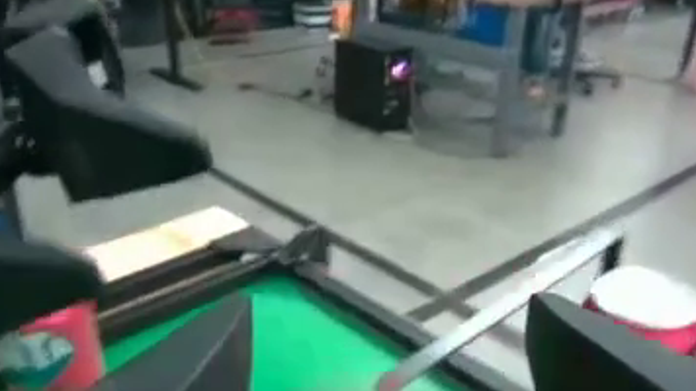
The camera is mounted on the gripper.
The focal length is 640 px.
The spot at (137, 38) appears at a camera distance of 4.81 metres.
The spot at (345, 249) appears at a camera distance of 2.44 metres.
The spot at (266, 108) appears at a camera distance of 4.07 metres.
The spot at (448, 137) appears at a camera distance of 3.53 metres.
The spot at (487, 260) appears at a camera distance of 2.35 metres.
The spot at (411, 63) appears at a camera distance of 3.60 metres.
The spot at (636, 30) is at a depth of 5.69 metres.
The straight-line distance between the spot at (345, 249) and the spot at (448, 137) is 1.34 metres.
